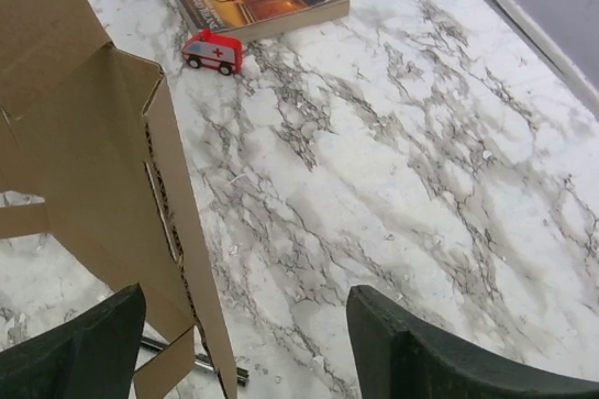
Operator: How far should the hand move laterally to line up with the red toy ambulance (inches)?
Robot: 1.8 inches left
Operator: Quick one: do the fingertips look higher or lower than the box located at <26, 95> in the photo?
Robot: Lower
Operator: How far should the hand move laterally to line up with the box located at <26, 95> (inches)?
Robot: 2.2 inches left
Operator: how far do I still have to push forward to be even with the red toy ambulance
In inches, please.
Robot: About 15.4 inches
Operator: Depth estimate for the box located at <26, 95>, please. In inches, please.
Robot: About 4.5 inches
